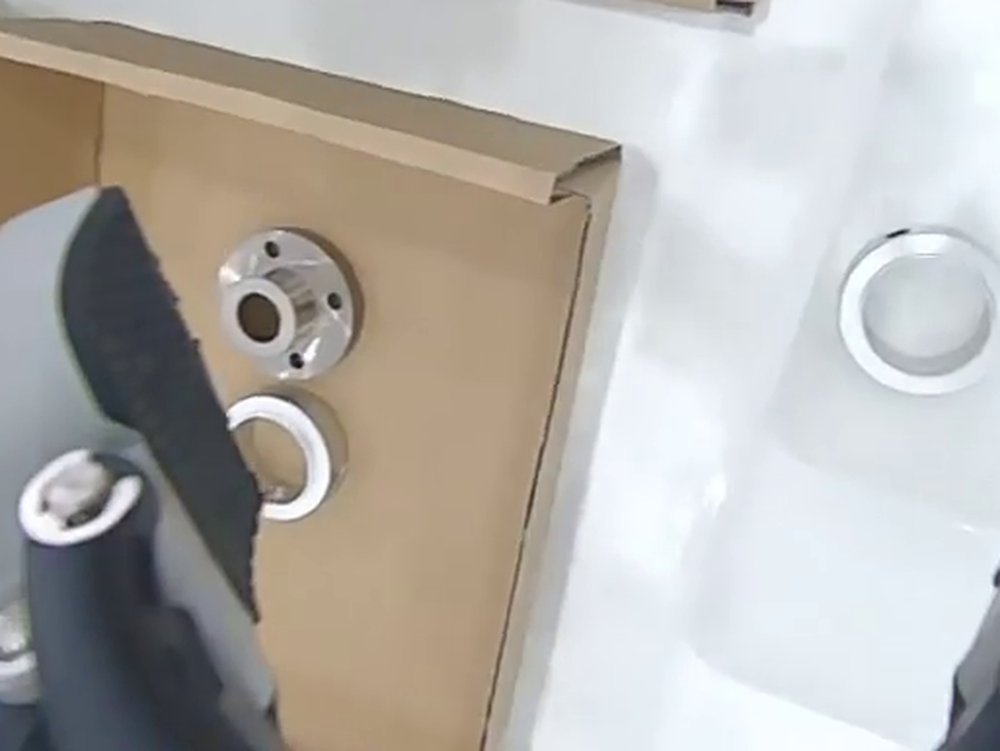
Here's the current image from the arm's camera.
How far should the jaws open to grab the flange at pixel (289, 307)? 5.5 centimetres, roughly.
